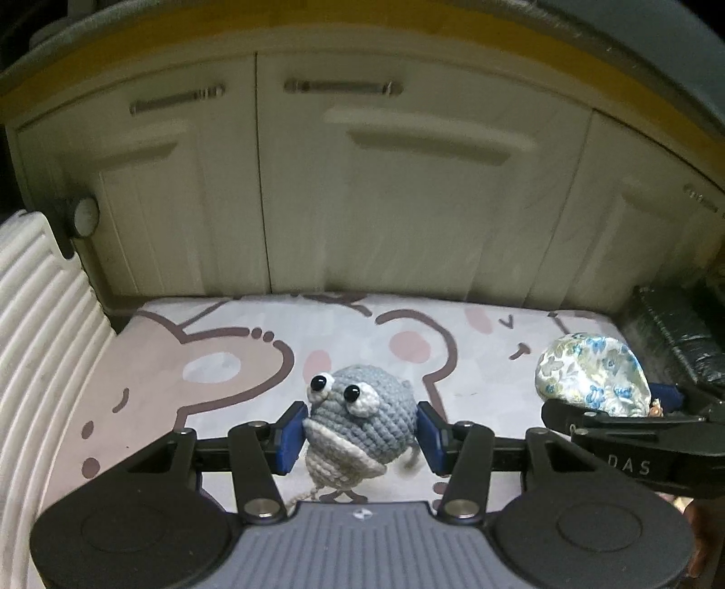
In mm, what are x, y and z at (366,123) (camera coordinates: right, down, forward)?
(1, -198, 279)

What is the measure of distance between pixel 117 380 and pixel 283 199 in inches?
10.91

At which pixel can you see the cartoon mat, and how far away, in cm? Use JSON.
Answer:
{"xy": [204, 363], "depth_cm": 33.7}

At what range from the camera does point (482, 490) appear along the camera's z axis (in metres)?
0.068

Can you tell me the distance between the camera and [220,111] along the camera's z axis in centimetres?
25.5

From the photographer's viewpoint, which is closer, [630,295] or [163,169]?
[163,169]

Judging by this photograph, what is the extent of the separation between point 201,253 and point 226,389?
172 millimetres

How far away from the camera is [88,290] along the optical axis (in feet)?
0.999

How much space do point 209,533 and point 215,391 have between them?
0.291 meters

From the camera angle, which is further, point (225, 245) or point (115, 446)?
point (225, 245)

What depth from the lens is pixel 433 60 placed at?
0.227 meters

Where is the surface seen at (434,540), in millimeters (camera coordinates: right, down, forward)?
(13, 38, 53)

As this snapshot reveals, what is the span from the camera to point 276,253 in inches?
15.02

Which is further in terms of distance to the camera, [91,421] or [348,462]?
[91,421]

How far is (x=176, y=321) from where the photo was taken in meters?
0.373

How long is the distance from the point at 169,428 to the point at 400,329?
0.272 m

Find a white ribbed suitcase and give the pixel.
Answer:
[36, 340]

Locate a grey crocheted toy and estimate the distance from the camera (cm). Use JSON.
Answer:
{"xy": [360, 419], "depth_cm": 12.7}

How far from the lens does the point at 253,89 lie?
0.800 feet

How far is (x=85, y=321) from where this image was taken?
11.91 inches

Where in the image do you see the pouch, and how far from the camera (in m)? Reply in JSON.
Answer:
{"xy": [589, 374], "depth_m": 0.184}
